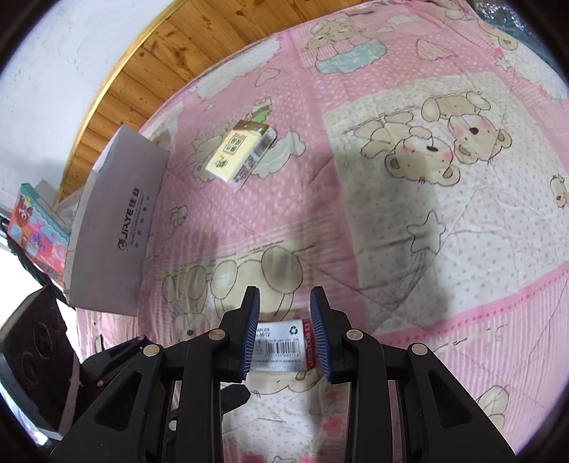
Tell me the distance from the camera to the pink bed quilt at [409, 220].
13.5 cm
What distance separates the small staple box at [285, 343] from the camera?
13.9 cm
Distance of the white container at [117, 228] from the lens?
26.8 cm
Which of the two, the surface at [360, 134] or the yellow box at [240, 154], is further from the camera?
the yellow box at [240, 154]
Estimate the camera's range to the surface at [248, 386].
15.5 cm
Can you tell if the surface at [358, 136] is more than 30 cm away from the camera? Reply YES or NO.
NO
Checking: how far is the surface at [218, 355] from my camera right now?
7.3 cm
